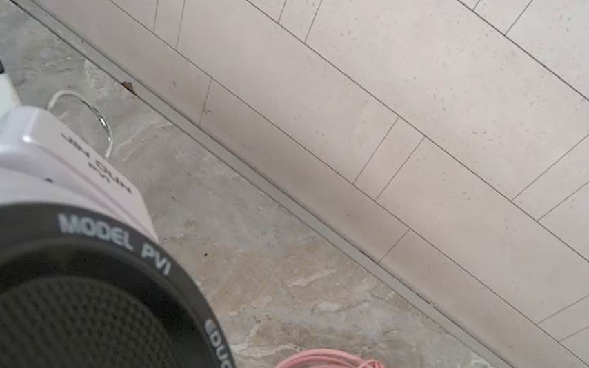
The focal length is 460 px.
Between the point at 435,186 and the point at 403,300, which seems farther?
the point at 403,300

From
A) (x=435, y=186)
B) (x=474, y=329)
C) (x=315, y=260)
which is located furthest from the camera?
(x=474, y=329)

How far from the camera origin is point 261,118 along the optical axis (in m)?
0.659

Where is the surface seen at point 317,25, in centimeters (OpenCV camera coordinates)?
(2.6, -16.1, 54.7)

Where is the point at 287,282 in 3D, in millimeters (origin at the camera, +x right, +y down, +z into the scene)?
(-9, 124, 596)

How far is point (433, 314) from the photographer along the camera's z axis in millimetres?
664

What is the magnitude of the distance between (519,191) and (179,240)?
40.7 cm

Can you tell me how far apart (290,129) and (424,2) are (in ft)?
0.774

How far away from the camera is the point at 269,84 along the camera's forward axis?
0.623 metres

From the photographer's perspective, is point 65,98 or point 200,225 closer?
point 200,225

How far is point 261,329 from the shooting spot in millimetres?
546

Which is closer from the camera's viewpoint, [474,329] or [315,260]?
[315,260]

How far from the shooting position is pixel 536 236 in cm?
54.6

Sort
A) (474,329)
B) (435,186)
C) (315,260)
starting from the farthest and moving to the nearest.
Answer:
(474,329)
(315,260)
(435,186)

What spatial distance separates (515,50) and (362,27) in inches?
6.17

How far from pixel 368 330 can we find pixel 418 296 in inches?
4.61

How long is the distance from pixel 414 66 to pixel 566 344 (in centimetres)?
41.2

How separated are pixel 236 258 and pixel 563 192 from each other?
1.267 ft

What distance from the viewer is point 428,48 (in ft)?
1.629

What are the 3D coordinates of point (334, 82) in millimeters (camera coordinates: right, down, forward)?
(47, -108, 574)

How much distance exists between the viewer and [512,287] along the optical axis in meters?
0.601

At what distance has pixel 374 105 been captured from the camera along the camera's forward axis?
56.4cm

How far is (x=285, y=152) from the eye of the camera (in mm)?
671
